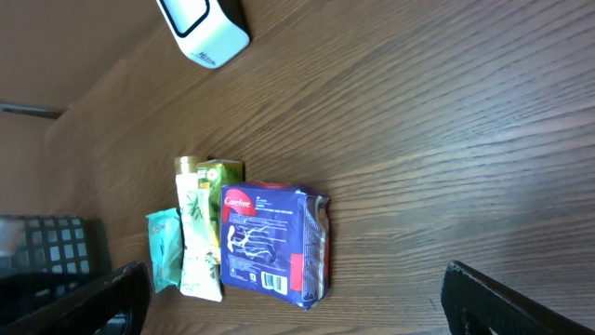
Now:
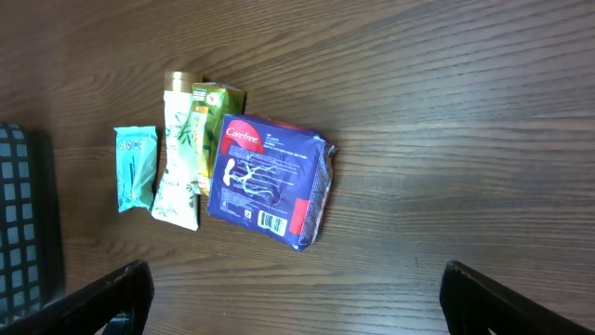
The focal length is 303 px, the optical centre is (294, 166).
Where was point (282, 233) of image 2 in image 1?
[284, 291]
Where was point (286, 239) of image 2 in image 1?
[290, 297]
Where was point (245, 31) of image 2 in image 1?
[236, 110]
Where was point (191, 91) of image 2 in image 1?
[196, 171]
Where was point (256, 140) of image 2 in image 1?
[248, 204]
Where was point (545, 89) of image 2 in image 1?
[509, 98]
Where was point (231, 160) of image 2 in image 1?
[232, 227]
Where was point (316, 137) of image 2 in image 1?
[297, 191]
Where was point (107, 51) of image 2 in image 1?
[138, 151]
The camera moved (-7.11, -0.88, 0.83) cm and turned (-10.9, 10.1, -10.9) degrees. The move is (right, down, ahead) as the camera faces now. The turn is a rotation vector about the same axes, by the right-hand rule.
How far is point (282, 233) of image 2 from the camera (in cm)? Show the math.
In image 1: (284, 291)
Lens distortion: small
With the camera's turn undone = (284, 291) rotated by (10.9, -10.1, 10.9) degrees = (214, 221)
Disparity in x = 214 - 282 = -68 px
Pixels from centre = 214 - 294 = -80 px
Depth = (focal length · move right - pixels from centre · move ahead) / disparity = (303 · (-7.11) - (-80) · 0.83) / (-68) = (-2154.33 - (-66.4)) / (-68) = -2087.93 / (-68) = 30.7 cm
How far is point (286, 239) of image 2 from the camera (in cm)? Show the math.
In image 1: (290, 297)
Lens distortion: small
With the camera's turn undone = (290, 297) rotated by (10.9, -10.1, 10.9) degrees = (219, 228)
Disparity in x = 219 - 286 = -67 px
Pixels from centre = 219 - 294 = -75 px
Depth = (focal length · move right - pixels from centre · move ahead) / disparity = (303 · (-7.11) - (-75) · 0.83) / (-67) = (-2154.33 - (-62.25)) / (-67) = -2092.08 / (-67) = 31.2 cm
